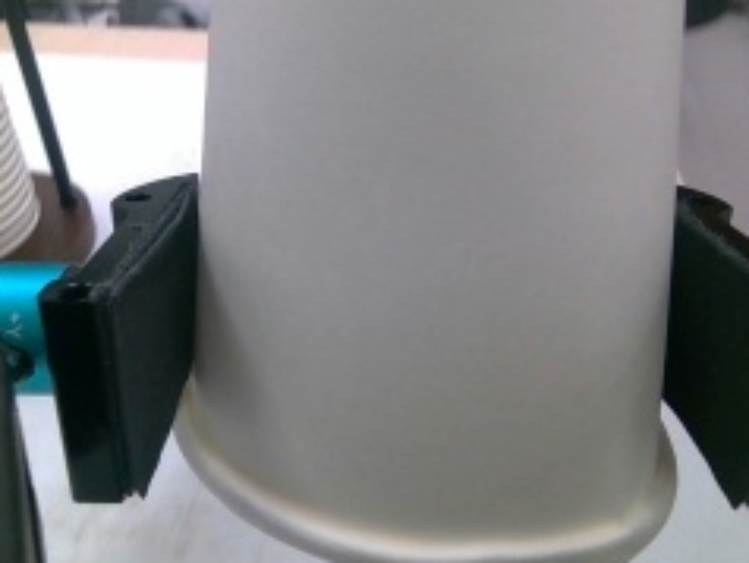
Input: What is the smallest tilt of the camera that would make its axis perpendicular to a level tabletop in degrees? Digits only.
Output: 50
